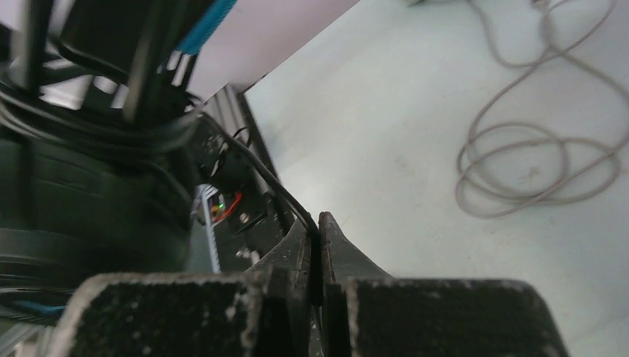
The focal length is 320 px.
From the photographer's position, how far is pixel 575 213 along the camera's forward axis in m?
0.298

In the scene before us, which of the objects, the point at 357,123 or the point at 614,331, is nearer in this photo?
the point at 614,331

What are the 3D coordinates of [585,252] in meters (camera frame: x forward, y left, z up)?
(0.281, -0.243, -0.066)

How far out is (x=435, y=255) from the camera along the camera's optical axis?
0.346m

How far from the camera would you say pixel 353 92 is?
1.742 feet

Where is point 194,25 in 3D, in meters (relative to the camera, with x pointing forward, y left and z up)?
(0.209, 0.079, 0.100)

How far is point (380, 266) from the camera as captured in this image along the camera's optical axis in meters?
0.370

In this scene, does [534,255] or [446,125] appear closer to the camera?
[534,255]

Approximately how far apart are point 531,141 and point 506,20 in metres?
0.208

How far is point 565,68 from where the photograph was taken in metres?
0.370

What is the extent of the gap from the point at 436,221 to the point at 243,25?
1.891 ft

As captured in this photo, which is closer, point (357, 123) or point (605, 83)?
point (605, 83)

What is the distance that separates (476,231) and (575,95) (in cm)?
19.0

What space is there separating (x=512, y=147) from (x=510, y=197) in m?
0.062

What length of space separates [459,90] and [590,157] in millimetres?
171

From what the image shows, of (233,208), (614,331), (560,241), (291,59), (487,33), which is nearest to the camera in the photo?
(614,331)

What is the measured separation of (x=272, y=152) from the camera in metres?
0.563

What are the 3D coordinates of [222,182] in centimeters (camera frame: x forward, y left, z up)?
(51.3, 14.6, -0.6)

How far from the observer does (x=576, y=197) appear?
0.995 ft

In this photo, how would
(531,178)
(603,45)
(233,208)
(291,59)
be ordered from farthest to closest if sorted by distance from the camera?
(291,59), (233,208), (603,45), (531,178)

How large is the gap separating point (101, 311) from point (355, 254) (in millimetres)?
69

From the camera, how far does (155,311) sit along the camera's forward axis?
0.032m

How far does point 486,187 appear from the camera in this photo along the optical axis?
35.2 centimetres
